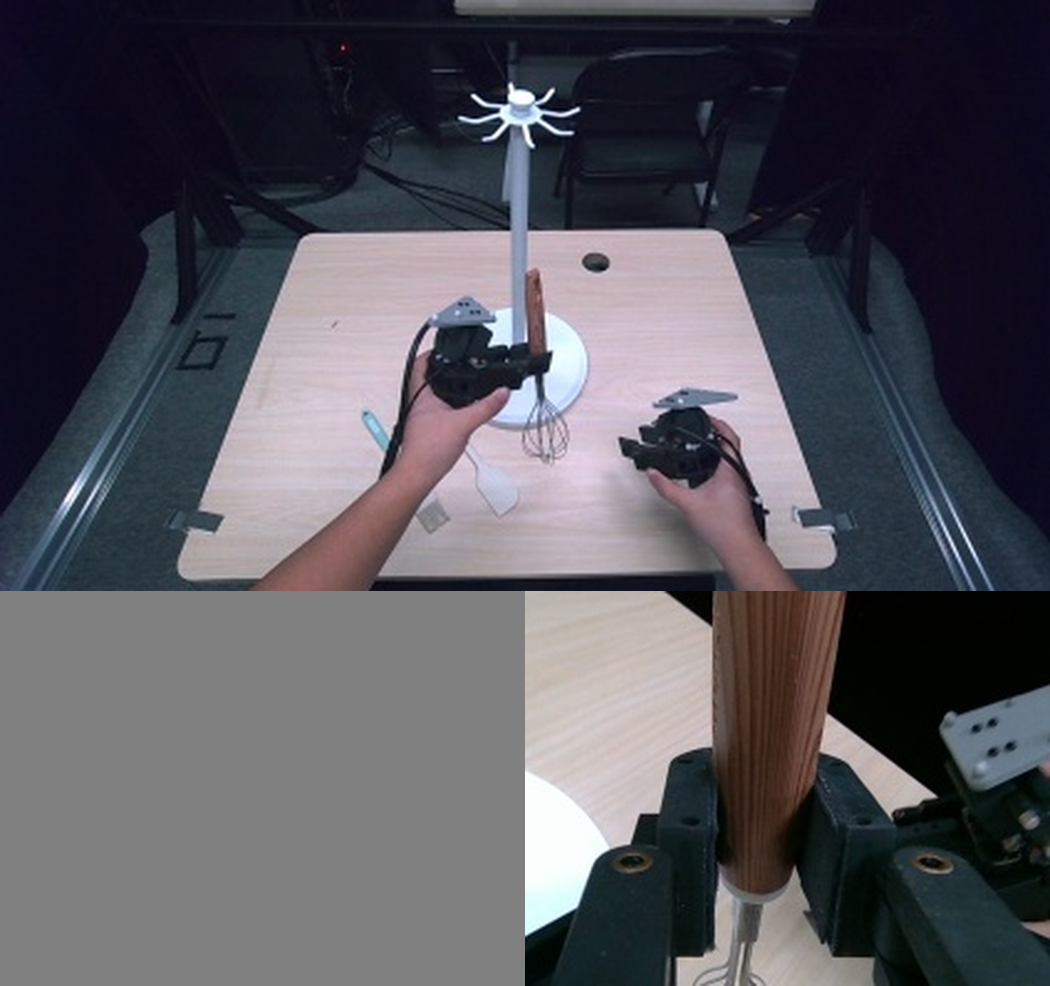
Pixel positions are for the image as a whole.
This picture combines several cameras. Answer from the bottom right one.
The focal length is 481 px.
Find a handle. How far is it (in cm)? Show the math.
Pixel: (777, 693)
Endpoints: (713, 707), (825, 713)
Size in pixels = √((825 − 713)² + (713 − 707)²) = 112 px
Actual size ≈ 2.0 cm
Distance from the camera = focal length × actual size / size in pixels = 481 × 2.0 / 112 = 8.6 cm
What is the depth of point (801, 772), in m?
0.091
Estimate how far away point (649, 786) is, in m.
0.354
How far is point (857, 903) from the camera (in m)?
0.085
